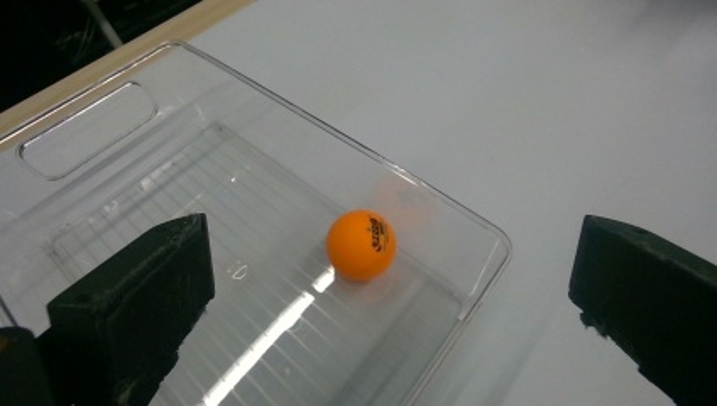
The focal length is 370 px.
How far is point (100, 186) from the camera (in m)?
0.288
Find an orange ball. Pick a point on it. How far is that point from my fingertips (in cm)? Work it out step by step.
Where the fingertips would meet: at (389, 227), depth ≈ 11.4 cm
Orange ball: at (359, 237), depth ≈ 19.8 cm
Ahead = object depth - fingertip depth = 19.8 - 11.4 = 8.4 cm
Right of the fingertips ≈ -0.9 cm
Down from the fingertips ≈ 1.1 cm
Straight-line distance = √(ahead² + right² + down²) = √(8.4² + (-0.9)² + 1.1²) = 8.5 cm
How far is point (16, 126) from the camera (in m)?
0.352
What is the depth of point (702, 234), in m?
0.234
